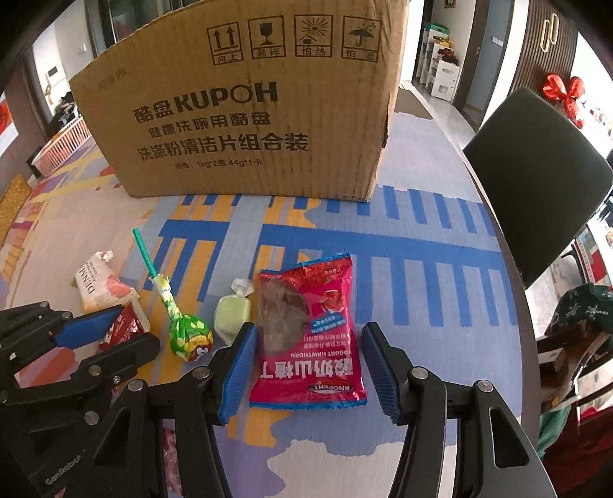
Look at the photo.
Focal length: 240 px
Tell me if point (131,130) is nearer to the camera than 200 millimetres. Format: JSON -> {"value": true}
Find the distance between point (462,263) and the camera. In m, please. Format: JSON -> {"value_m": 0.145}
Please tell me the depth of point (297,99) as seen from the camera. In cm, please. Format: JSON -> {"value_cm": 10.1}
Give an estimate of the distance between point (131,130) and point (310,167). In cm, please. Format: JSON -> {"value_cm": 13.8}
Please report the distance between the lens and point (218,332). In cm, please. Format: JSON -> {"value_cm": 11.6}
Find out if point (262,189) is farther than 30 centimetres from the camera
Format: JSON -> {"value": false}
